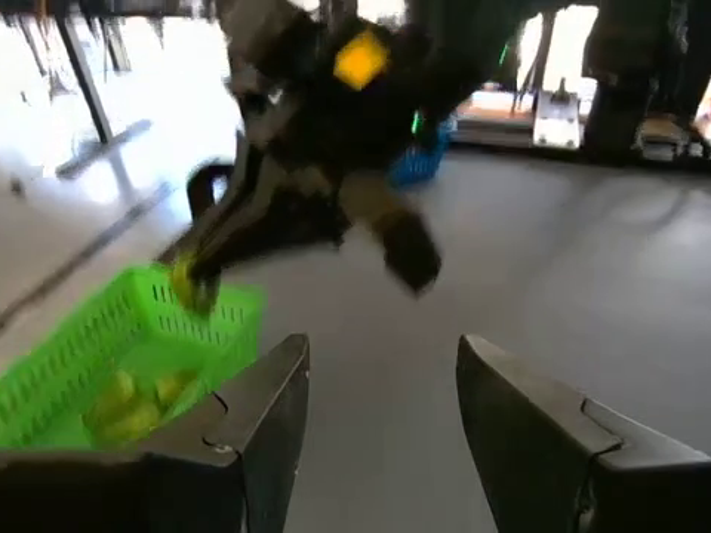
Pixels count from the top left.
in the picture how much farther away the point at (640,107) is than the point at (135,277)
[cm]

17.4 cm

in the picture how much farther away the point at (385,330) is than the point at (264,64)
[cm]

16.3 cm

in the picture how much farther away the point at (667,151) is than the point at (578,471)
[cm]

47.1 cm

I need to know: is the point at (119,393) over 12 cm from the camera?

yes

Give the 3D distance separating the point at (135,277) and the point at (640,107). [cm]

51.7 cm

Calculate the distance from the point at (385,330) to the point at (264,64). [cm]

21.6 cm

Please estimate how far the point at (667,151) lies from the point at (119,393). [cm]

58.1 cm

